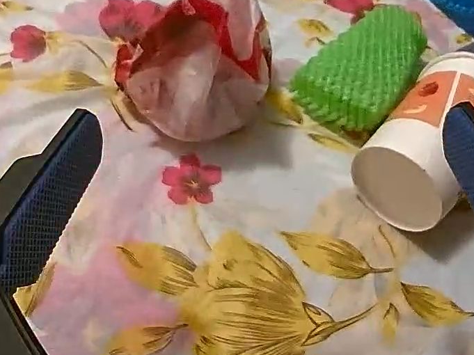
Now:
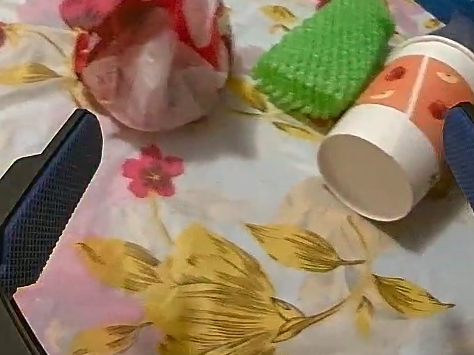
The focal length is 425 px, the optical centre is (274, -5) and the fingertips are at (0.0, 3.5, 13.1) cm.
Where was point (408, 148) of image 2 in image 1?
[439, 162]
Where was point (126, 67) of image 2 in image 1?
[168, 78]
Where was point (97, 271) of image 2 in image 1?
[135, 274]
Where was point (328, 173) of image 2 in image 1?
[361, 184]
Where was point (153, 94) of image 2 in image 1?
[195, 105]
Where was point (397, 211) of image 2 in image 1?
[425, 222]
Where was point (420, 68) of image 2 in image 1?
[452, 84]
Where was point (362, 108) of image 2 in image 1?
[396, 122]
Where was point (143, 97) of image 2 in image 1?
[185, 108]
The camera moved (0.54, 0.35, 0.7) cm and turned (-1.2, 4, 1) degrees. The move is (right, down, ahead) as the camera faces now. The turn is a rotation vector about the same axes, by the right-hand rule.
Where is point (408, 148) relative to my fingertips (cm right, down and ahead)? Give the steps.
Match in image 1: (439, 162)
Lens distortion: too large to triangulate
Depth ≈ 16.4 cm
Right of the camera ≈ 5.6 cm
Down from the camera ≈ 6.4 cm
From the fingertips = (right, down, depth) - fingertips = (5.6, 6.4, 16.4) - (0.0, 3.5, 13.1) = (5.6, 2.9, 3.3) cm
Between the fingers? no
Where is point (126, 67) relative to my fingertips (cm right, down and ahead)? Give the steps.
Match in image 1: (168, 78)
Lens distortion: too large to triangulate
Depth ≈ 18.7 cm
Right of the camera ≈ -6.9 cm
Down from the camera ≈ 3.3 cm
From the fingertips = (right, down, depth) - fingertips = (-6.9, 3.3, 18.7) - (0.0, 3.5, 13.1) = (-6.9, -0.2, 5.6) cm
Between the fingers? no
